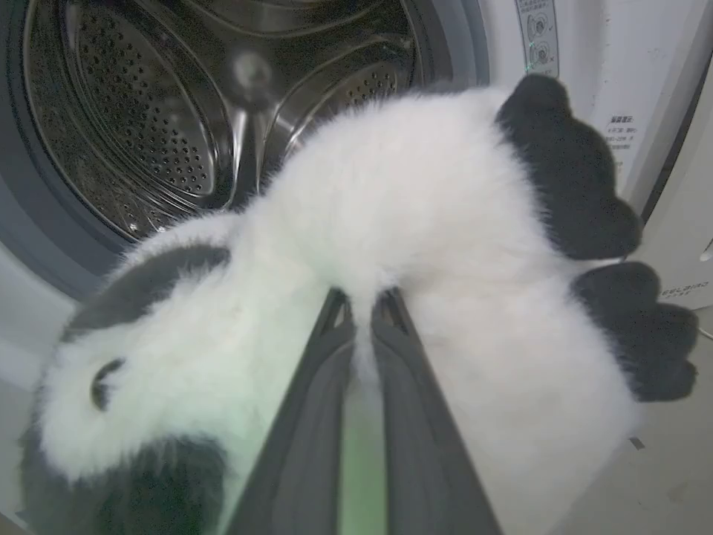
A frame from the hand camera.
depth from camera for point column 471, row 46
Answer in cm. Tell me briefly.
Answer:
Depth: 22.5 cm.
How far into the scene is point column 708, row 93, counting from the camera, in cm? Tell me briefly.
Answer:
That's 45.8 cm.
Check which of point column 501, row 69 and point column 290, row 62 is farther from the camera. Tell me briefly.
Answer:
That's point column 290, row 62.
